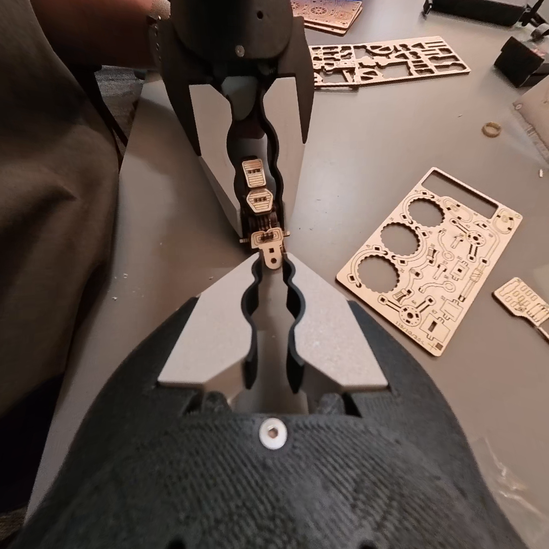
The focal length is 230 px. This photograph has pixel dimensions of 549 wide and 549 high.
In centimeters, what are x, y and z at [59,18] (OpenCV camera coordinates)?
(-21.3, -25.4, 22.9)

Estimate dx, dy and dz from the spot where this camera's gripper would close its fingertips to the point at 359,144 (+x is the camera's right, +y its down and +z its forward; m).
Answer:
(0.092, -0.126, 0.097)

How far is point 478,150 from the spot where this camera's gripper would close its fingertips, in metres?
0.27

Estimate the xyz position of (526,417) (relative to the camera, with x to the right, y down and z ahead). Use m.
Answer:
(0.163, 0.093, 0.149)

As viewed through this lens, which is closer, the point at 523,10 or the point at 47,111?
the point at 47,111

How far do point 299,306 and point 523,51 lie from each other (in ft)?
1.45

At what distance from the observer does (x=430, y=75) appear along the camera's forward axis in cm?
29.6

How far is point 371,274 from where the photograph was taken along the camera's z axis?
190 millimetres

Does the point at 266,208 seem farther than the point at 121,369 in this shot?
Yes

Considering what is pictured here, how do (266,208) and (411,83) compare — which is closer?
(266,208)

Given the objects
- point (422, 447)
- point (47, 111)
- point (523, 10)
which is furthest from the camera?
point (523, 10)

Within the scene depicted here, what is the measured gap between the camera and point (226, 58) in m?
0.14

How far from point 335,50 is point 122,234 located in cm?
36.4

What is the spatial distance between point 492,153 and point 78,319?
41.8cm

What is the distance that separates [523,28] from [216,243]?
571mm

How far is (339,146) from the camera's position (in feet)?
0.82

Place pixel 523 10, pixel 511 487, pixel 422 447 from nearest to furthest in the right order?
1. pixel 422 447
2. pixel 511 487
3. pixel 523 10

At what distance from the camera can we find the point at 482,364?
162mm

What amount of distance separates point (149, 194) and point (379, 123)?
0.856ft

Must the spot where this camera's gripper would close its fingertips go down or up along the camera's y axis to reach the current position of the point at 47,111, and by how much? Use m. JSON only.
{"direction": "up", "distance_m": 0.113}

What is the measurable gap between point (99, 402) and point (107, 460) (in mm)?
15

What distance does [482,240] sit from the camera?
20.0cm

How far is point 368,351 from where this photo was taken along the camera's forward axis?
0.239 feet

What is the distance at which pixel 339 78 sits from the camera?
298 millimetres

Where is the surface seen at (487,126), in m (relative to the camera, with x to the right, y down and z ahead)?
(0.241, -0.167, 0.261)

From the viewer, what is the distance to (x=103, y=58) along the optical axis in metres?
0.26

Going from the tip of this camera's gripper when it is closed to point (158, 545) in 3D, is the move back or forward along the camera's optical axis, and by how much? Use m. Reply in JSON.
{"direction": "back", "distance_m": 0.116}
